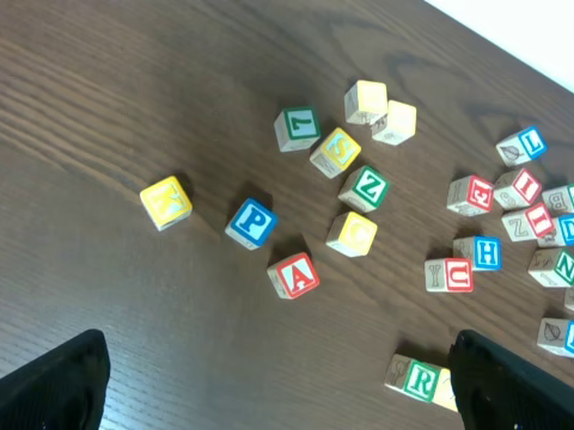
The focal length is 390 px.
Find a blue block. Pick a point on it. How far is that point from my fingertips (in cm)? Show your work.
Where the fingertips would meet: at (272, 353), depth ≈ 9.5 cm
Blue block: at (487, 249), depth ≈ 37.3 cm
Ahead = object depth - fingertip depth = 37.3 - 9.5 = 27.8 cm
Right of the fingertips ≈ 20.4 cm
Down from the fingertips ≈ -0.1 cm
Straight-line distance = sqrt(ahead^2 + right^2 + down^2) = sqrt(27.8^2 + 20.4^2 + (-0.1)^2) = 34.5 cm
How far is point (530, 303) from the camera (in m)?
0.41
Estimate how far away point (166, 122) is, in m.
0.34
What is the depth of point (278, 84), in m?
0.38
